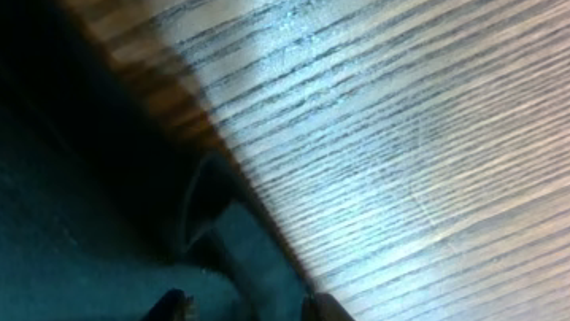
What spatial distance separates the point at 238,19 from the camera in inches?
3.74

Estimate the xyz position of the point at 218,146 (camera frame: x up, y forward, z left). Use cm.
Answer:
(0.3, 11.7, 1.5)

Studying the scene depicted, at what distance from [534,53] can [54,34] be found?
0.329 feet

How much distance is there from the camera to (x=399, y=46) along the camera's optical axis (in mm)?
107

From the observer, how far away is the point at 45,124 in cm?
9.9

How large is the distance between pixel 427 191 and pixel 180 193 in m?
0.07

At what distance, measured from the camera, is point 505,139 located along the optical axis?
0.14 m

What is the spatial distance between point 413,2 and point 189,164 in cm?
5.9

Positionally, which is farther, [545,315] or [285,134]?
[545,315]

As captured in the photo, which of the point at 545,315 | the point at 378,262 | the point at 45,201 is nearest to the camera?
the point at 45,201

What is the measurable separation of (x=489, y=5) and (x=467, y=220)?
7.4 cm

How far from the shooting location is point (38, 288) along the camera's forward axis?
124 millimetres

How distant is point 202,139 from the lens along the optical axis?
114 mm

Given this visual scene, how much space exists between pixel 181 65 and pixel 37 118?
0.099 ft

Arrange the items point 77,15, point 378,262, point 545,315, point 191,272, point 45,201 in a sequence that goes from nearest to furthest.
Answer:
point 77,15 < point 45,201 < point 191,272 < point 378,262 < point 545,315

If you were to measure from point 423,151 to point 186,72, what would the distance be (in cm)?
6.5

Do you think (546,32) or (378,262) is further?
(378,262)

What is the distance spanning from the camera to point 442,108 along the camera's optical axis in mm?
123

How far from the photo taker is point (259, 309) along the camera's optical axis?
165 millimetres

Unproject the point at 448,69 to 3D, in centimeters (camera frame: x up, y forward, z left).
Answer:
(2.0, 11.5, -3.6)

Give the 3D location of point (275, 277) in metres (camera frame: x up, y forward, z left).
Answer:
(-0.034, 0.156, 0.003)

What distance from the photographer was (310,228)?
14.6 centimetres

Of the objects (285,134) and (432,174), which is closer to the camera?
(285,134)
